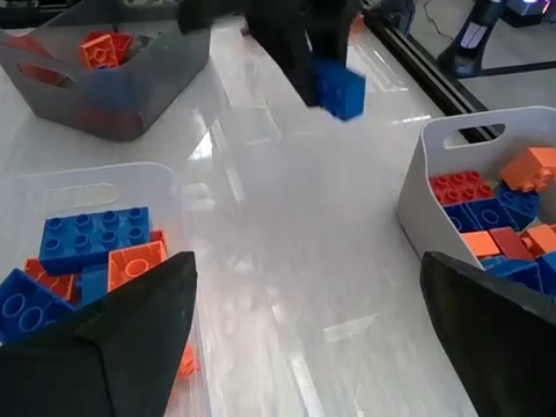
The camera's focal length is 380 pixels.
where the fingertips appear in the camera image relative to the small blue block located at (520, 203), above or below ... below
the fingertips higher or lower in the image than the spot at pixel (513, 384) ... higher
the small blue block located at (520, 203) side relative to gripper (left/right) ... right
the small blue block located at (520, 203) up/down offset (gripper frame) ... down: 4.8 centimeters
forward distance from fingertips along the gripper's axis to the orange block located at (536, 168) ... 18.9 centimeters
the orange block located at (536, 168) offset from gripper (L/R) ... right: 19.7 centimeters
